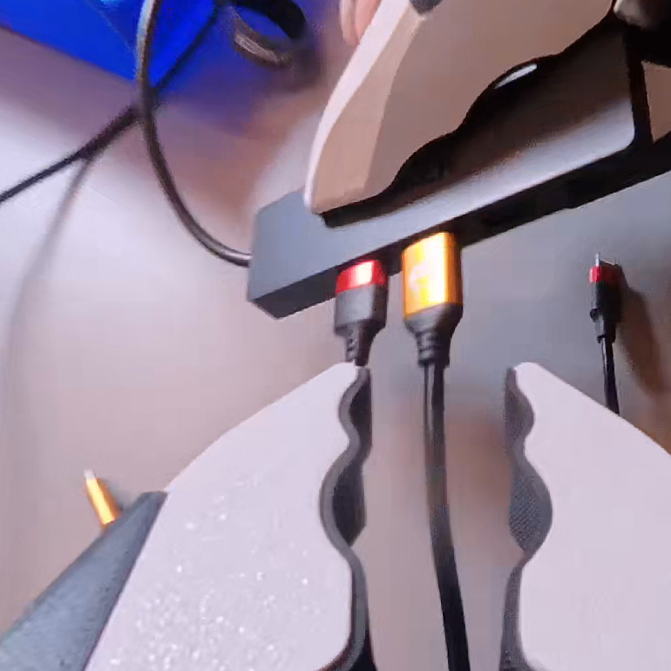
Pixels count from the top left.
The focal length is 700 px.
(1) How far off is the point at column 405, row 219 from whoever took this picture?
(A) 17 centimetres (B) 62 centimetres (C) 32 centimetres
Solution: A
(2) I'd like the distance from the camera to the point at column 256, row 148.
(A) 13 centimetres (B) 28 centimetres (C) 19 centimetres
Solution: B
(3) Which has the larger depth value, the point at column 83, row 121 or the point at column 32, row 472?
(A) the point at column 32, row 472 (B) the point at column 83, row 121
Solution: B
(4) Seen from the camera, which is farther off, the point at column 179, row 339 or the point at column 652, row 4?
(A) the point at column 652, row 4 (B) the point at column 179, row 339
Solution: B
(5) Work out how far the point at column 91, row 398 is from the camera's viewpoint.
(A) 7 centimetres (B) 14 centimetres (C) 4 centimetres (D) 26 centimetres
Solution: D
(6) What distance separates the point at column 83, row 121 from the point at column 179, row 339?
(A) 7 centimetres (B) 23 centimetres (C) 11 centimetres (D) 16 centimetres
Solution: C
(7) Could you work out the distance between the point at column 256, row 148 and the point at column 91, row 398?
(A) 3 centimetres (B) 6 centimetres (C) 11 centimetres
Solution: C
